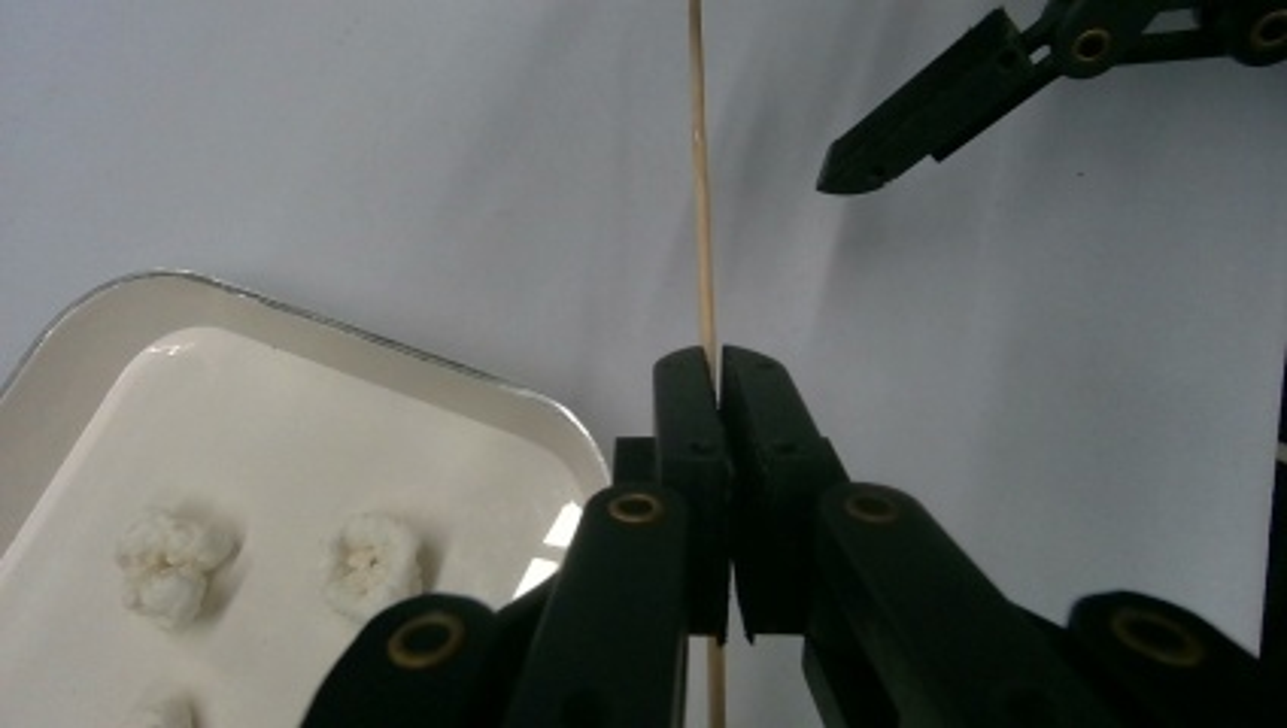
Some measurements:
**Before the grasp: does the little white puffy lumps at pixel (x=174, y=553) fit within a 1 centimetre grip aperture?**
No.

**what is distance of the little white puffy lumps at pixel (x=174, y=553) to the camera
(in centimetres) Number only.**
14.4

